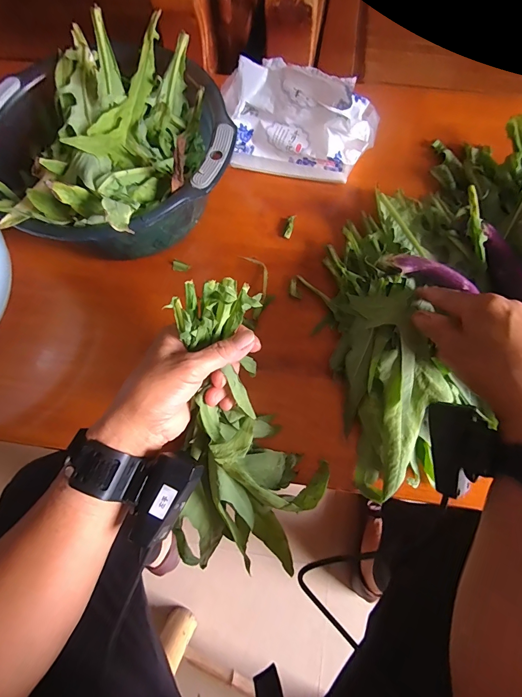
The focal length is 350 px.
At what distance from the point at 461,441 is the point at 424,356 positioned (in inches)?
4.11

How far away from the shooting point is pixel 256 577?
0.74 metres

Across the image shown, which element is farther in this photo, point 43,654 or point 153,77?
point 153,77

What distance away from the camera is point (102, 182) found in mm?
322

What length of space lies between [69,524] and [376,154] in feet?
1.80

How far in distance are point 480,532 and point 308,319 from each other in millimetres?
248

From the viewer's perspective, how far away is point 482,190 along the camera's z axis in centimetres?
41.6

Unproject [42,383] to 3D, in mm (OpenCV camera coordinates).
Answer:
(-300, 48, 481)

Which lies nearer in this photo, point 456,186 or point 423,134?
point 456,186

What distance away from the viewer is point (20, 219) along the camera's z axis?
13.10 inches

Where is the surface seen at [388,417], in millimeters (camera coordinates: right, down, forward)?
(121, 66, 334)

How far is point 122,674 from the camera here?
1.068ft

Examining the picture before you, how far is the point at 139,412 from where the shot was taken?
0.871 ft

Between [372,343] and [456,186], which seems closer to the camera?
[372,343]

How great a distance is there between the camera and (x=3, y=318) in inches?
16.40

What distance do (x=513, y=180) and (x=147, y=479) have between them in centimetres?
49.9

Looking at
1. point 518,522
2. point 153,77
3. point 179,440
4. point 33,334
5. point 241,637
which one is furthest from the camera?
point 241,637

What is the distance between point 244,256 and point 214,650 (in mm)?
745

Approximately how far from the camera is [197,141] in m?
0.40

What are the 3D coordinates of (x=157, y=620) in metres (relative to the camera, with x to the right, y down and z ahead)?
(-0.202, 0.530, 0.683)

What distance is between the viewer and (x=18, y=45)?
0.79m

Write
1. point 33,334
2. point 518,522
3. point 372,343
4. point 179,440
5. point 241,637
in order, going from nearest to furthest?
point 518,522 → point 179,440 → point 372,343 → point 33,334 → point 241,637

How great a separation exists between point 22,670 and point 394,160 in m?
0.64
